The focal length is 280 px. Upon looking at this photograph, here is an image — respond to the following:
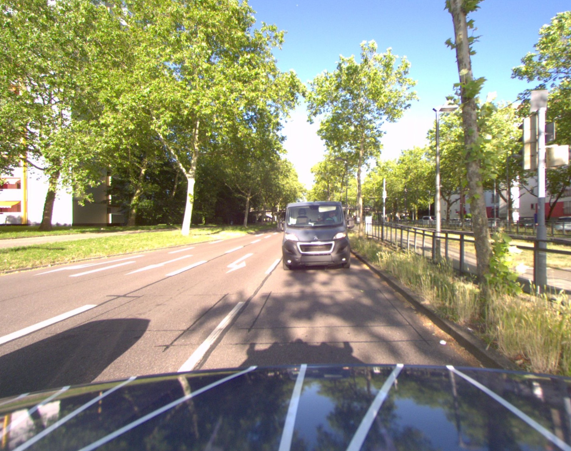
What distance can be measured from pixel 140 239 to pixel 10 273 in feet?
29.9

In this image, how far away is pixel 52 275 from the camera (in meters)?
10.1

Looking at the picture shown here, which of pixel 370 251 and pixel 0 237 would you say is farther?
pixel 0 237

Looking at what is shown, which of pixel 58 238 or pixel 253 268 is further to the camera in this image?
pixel 58 238

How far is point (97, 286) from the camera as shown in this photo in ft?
27.2

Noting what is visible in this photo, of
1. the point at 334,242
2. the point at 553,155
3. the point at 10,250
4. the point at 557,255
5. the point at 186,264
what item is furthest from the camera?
the point at 10,250

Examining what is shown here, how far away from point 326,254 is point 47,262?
425 inches

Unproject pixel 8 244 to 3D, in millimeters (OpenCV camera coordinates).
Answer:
(-13932, 939, 15346)

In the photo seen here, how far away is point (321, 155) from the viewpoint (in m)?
27.2

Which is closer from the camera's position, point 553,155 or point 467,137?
point 467,137

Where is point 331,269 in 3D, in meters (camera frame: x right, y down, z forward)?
(1.35, 1.27, 8.23)

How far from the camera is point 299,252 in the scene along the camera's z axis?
829 cm

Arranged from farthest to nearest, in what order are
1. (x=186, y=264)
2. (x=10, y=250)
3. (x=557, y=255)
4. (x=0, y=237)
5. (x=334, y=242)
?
(x=0, y=237) > (x=10, y=250) > (x=186, y=264) > (x=334, y=242) > (x=557, y=255)

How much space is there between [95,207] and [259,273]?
40.8 m

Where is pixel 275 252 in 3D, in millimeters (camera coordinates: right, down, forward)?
(-512, 1396, 14689)

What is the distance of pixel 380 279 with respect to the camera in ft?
22.9

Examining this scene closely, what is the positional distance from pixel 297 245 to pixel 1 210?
46.6 m

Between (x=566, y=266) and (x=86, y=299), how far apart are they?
9009 millimetres

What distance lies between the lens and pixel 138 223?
36611 millimetres

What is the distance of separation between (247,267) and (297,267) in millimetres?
3064

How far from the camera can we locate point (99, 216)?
41669 millimetres

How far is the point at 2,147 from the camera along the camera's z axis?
1872cm

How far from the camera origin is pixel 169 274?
9662 millimetres
